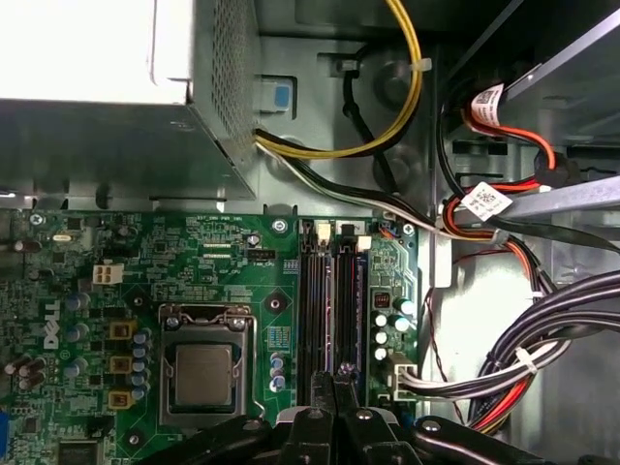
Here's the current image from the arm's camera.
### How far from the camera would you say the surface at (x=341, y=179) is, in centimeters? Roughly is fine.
Maybe 23 centimeters.

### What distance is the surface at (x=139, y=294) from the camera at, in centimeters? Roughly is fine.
I'd estimate 21 centimeters.

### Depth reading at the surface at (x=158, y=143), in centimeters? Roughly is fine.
About 10 centimeters.

